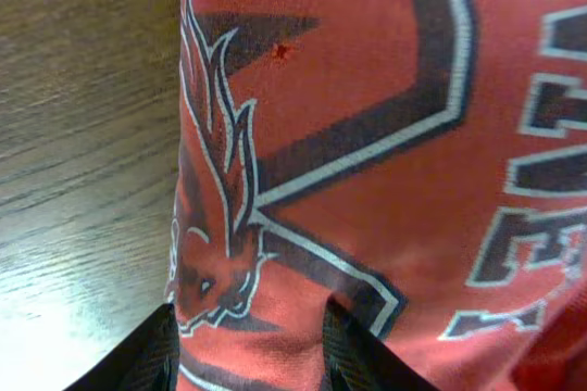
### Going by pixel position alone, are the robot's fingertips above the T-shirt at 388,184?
no

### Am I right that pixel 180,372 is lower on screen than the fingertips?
yes

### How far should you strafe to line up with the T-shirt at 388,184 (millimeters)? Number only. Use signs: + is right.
+32

